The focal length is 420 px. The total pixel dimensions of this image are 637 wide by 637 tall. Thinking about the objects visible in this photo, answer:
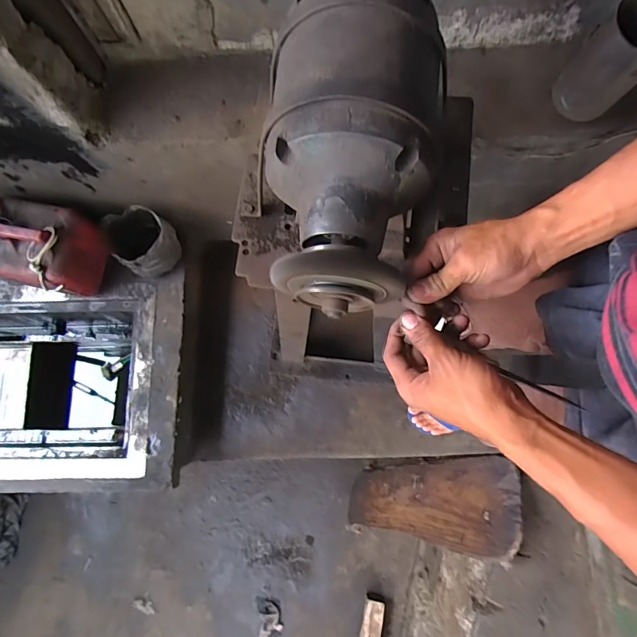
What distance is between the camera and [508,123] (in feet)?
2.89

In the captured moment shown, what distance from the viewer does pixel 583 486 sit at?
30.7cm

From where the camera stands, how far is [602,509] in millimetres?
297

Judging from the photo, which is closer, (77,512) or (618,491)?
(618,491)

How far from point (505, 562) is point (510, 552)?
0.04 meters

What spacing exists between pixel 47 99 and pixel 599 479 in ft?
3.21

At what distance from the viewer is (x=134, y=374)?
121.0cm

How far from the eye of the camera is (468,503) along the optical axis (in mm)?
1298

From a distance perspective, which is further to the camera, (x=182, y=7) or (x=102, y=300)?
(x=102, y=300)

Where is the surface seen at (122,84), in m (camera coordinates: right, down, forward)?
(-0.425, -0.508, 0.918)

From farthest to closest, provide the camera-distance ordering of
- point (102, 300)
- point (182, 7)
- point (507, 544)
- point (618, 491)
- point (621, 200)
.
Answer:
point (102, 300)
point (507, 544)
point (182, 7)
point (621, 200)
point (618, 491)

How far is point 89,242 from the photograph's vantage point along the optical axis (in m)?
1.12

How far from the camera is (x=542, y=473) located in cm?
32.0

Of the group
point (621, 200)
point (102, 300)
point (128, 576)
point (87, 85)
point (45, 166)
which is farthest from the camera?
point (128, 576)

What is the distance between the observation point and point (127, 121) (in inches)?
34.50

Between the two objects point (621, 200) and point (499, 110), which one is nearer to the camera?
point (621, 200)

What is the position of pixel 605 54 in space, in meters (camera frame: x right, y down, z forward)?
(0.479, -0.440, 0.707)

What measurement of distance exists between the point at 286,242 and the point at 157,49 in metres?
0.62

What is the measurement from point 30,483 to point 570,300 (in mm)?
1341

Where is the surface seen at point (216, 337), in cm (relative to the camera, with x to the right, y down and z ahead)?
(-32.3, 6.2, 134.6)

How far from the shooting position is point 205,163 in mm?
965

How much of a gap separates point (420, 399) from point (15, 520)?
2435 millimetres

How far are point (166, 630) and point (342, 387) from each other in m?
1.55
